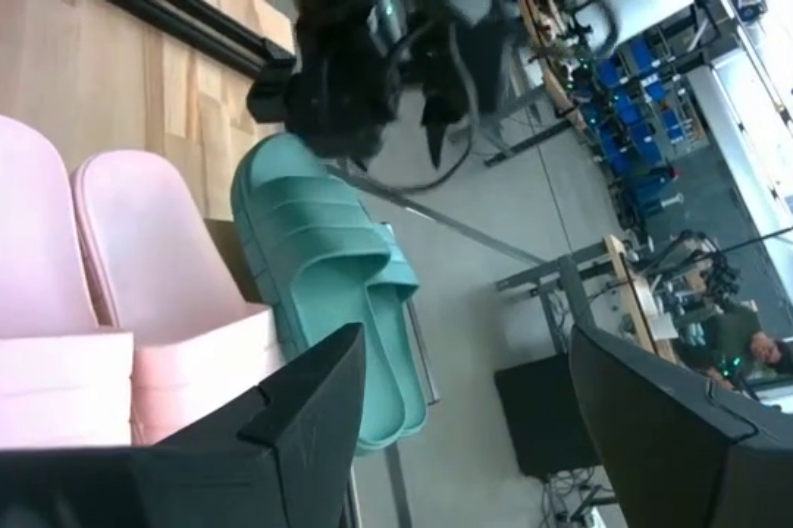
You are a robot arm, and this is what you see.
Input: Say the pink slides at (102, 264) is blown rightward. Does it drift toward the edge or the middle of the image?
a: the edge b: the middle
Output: b
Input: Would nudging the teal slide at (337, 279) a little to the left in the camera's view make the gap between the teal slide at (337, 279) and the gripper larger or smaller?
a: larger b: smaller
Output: a
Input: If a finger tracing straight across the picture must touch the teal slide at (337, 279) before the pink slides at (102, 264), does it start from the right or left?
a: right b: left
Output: a
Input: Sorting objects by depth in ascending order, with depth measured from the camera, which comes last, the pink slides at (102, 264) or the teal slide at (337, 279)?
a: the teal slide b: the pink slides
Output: a
